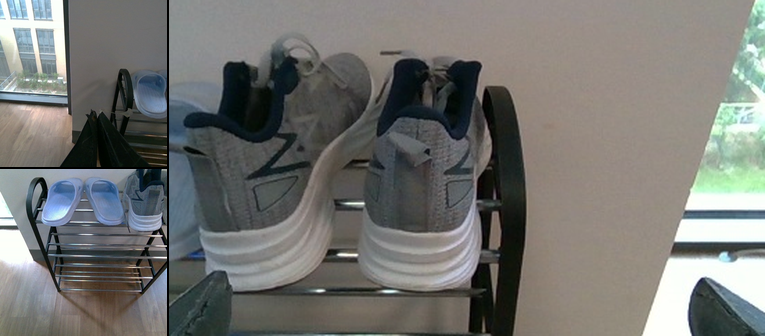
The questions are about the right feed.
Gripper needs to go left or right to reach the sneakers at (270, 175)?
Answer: Left!
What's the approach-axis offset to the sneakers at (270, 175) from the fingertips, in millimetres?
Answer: 212mm in the pointing direction.
